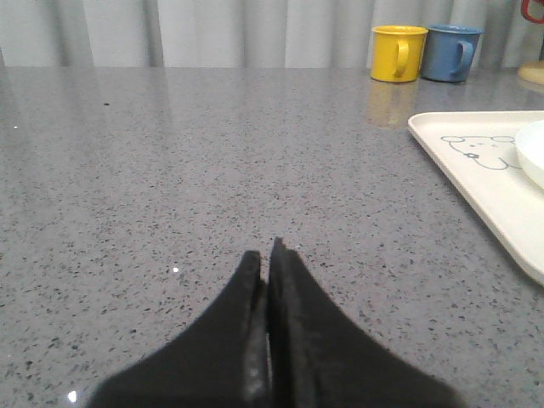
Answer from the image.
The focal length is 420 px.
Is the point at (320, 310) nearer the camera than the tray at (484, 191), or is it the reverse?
the point at (320, 310)
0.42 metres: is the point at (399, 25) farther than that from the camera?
yep
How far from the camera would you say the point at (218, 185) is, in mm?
320 millimetres
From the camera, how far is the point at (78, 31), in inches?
27.1 inches
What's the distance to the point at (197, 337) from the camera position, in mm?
74 millimetres
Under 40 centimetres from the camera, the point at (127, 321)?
yep
